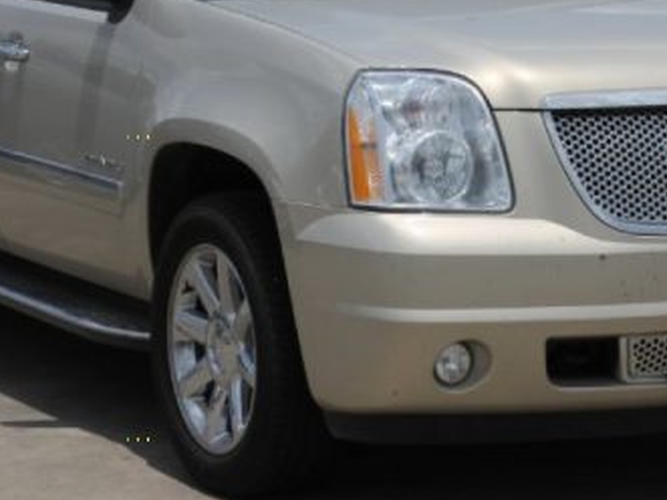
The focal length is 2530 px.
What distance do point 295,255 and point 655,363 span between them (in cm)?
90

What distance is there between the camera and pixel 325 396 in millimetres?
6041

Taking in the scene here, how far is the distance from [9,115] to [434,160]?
6.99 ft

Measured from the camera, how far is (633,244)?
5944 mm

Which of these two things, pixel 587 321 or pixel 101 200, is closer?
pixel 587 321

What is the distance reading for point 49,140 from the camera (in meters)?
7.40

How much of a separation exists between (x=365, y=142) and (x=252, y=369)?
72 cm

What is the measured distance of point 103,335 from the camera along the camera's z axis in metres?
7.09

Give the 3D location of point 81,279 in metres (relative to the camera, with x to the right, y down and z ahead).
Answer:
(-0.75, 0.09, 7.54)

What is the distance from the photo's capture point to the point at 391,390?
5.93 meters

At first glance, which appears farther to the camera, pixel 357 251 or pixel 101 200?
pixel 101 200

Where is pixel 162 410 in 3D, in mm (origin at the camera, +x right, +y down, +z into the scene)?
(-462, 432, 6826)

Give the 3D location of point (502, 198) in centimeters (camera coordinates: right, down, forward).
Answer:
(40, -12, 591)

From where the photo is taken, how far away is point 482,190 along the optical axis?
5.92 m

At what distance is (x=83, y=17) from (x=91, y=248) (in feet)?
2.19

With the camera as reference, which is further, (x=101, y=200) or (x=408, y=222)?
(x=101, y=200)

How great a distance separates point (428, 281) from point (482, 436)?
471 millimetres

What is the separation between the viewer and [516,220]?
19.3 feet

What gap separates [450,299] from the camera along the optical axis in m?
5.82

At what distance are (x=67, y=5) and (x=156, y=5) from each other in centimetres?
61

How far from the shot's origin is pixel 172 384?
6711 mm
